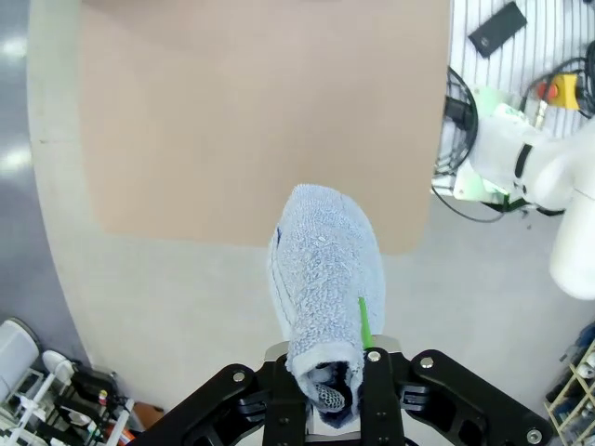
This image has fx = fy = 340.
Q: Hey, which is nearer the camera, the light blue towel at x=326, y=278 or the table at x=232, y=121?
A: The light blue towel.
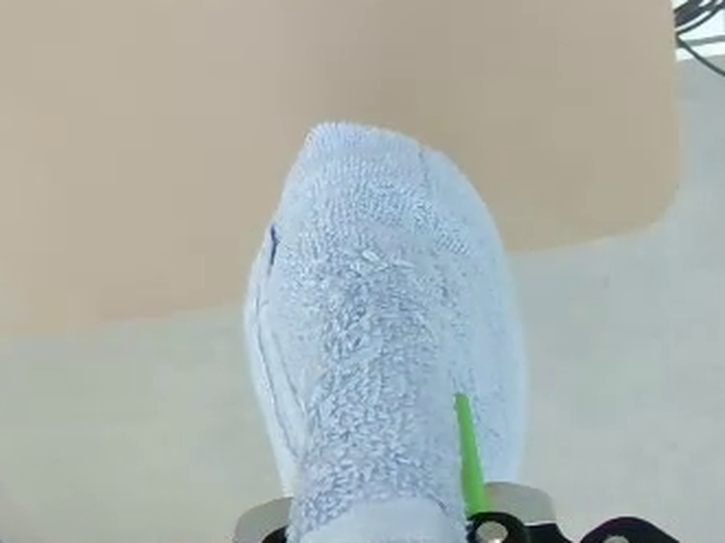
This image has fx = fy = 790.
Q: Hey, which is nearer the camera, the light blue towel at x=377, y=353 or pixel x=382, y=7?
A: The light blue towel at x=377, y=353.
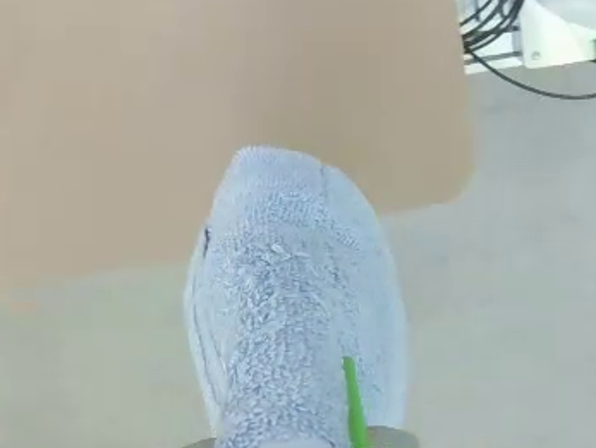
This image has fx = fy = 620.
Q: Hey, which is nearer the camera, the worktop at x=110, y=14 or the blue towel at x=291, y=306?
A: The blue towel.
